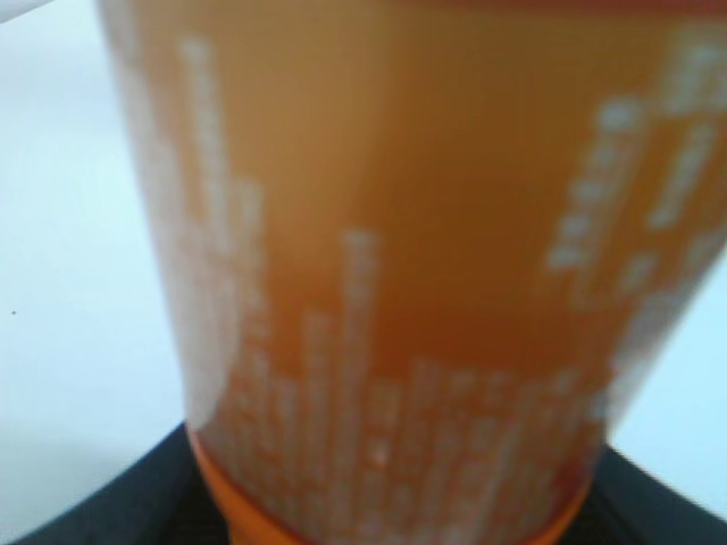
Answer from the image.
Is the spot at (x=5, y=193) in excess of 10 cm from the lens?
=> yes
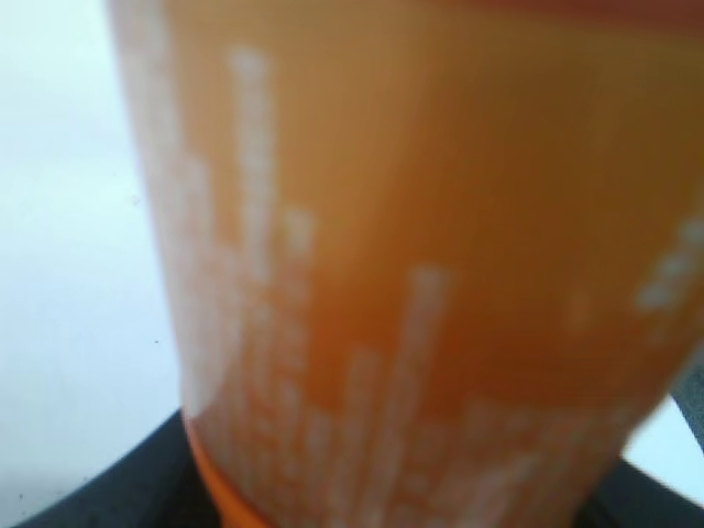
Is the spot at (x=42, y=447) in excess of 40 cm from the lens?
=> no
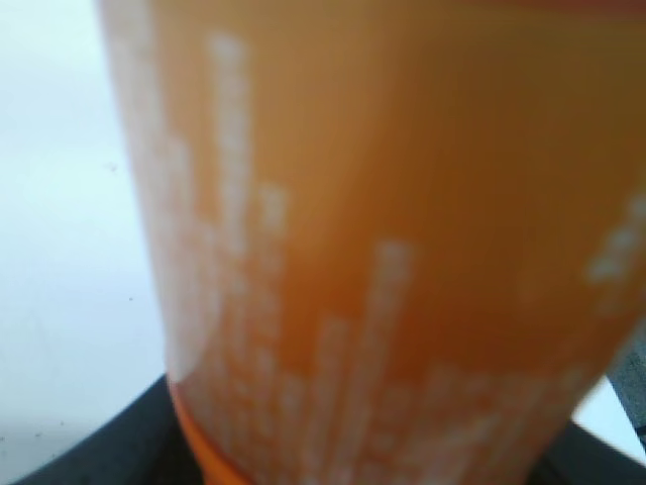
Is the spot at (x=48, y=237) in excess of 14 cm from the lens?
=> yes
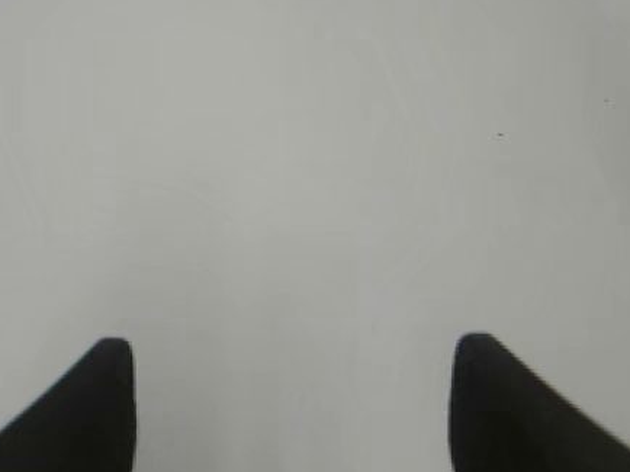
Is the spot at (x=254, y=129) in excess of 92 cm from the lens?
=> no
